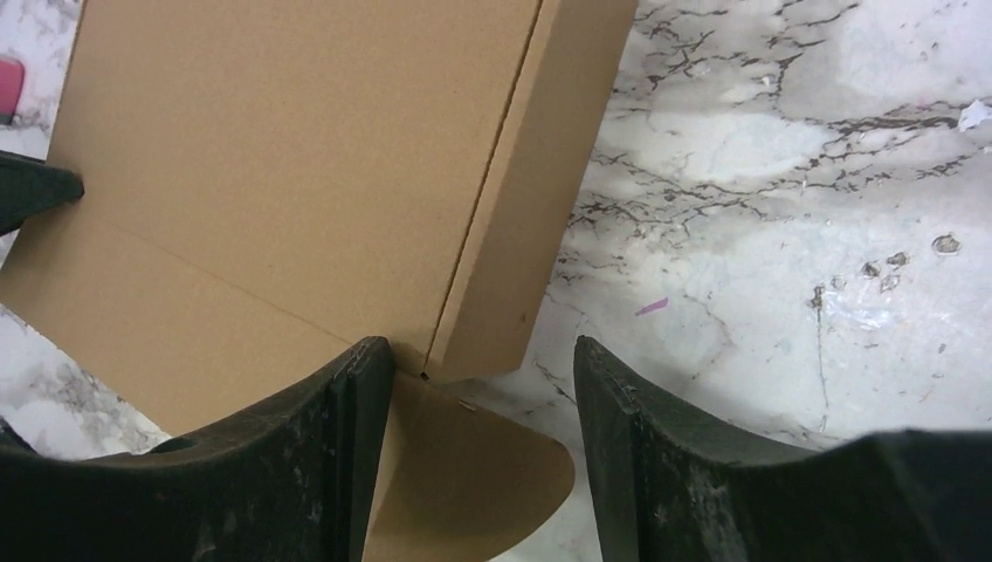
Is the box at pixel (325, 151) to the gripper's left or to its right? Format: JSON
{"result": "left"}

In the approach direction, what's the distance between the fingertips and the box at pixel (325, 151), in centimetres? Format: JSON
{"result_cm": 5.9}

